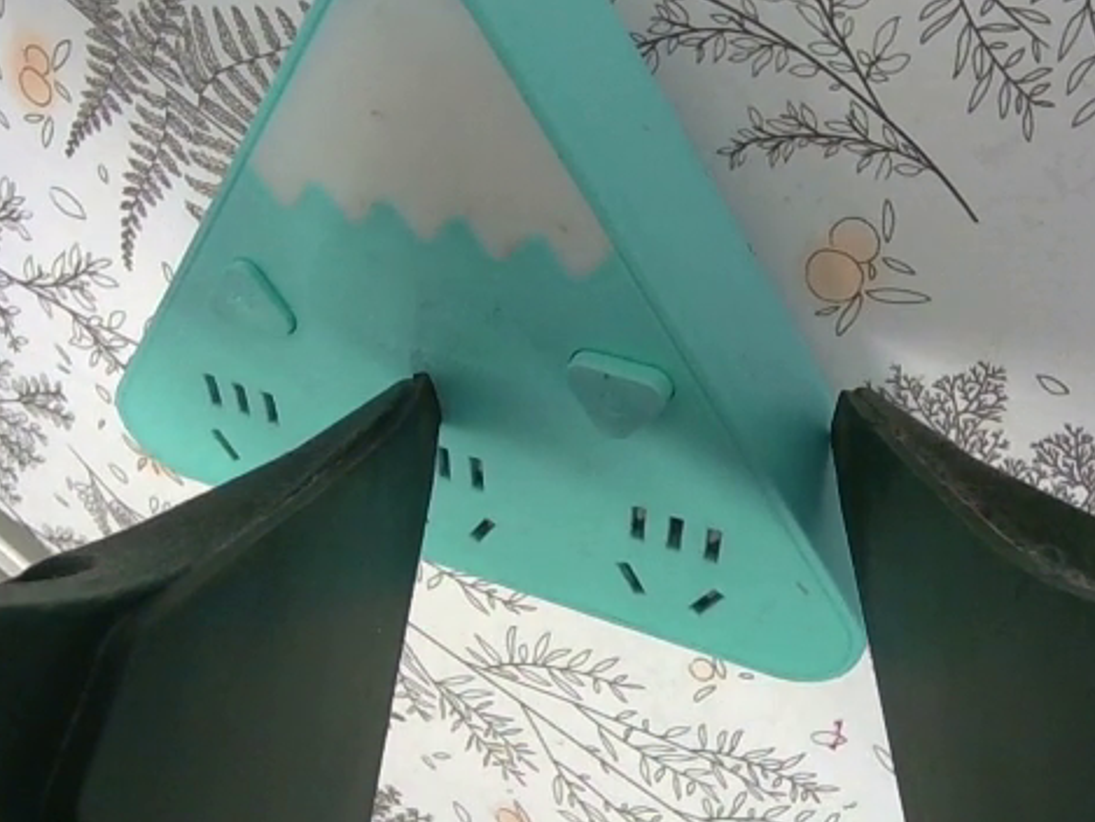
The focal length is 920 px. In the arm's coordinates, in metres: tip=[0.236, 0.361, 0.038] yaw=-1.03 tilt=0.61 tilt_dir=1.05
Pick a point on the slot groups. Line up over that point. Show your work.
Slot groups: at (666, 535)
Going straight down, the gripper lands at: (636, 404)
Gap right in the picture: about 0.008 m
Gap up in the picture: about -0.018 m
Picture right, in the arm's axes = (cos(yaw), sin(yaw)) = (cos(-1.03), sin(-1.03)) = (0.515, -0.857)
Picture up, in the arm's axes = (-sin(yaw), cos(yaw)) = (0.857, 0.515)
Move = gap right * picture right + gap up * picture up = 0.008 * (0.515, -0.857) + (-0.018) * (0.857, 0.515) = (-0.011, -0.016) m
Target = tip + move = (0.236, 0.361) + (-0.011, -0.016) = (0.225, 0.345) m
Length of the move = sqrt((-0.011)^2 + (-0.016)^2) = 0.019 m
Lined up to begin with (within 0.02 m)? 0.019 < 0.02, so yes
